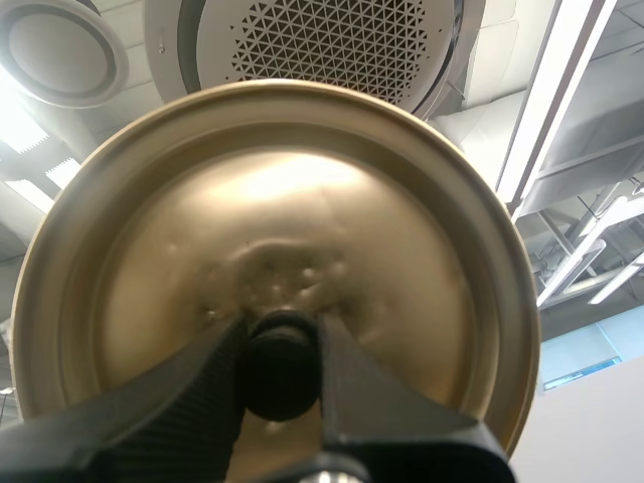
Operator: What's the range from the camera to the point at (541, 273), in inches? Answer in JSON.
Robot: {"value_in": 194.3}
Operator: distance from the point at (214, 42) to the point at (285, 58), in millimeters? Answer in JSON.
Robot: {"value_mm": 190}
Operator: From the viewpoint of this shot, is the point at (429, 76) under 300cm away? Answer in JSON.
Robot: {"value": true}
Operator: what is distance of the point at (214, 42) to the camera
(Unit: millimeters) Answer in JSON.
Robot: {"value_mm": 991}
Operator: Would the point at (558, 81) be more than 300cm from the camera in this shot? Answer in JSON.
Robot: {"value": false}
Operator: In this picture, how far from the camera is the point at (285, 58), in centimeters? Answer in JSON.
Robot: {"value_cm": 107.4}
